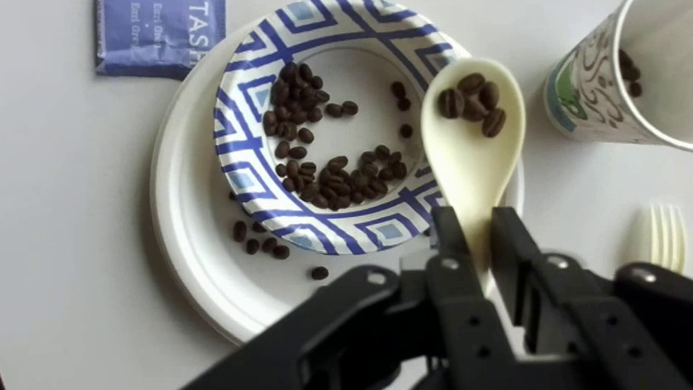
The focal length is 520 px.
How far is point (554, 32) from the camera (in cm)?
34.3
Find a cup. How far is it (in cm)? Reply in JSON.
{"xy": [691, 58], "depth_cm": 29.5}
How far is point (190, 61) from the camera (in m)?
0.315
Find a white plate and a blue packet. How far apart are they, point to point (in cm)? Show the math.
White plate: pixel (195, 242), depth ~ 31.3 cm
Blue packet: pixel (161, 24), depth ~ 31.4 cm
Gap across the image ~ 13.4 cm
Depth gap = 31.4 - 31.3 = 0.1 cm
Distance = sqrt(gap across the image**2 + depth gap**2) = sqrt(13.4**2 + 0.1**2) = 13.4 cm
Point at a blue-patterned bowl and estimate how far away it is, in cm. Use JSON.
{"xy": [351, 20], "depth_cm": 30.3}
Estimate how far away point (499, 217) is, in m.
0.159
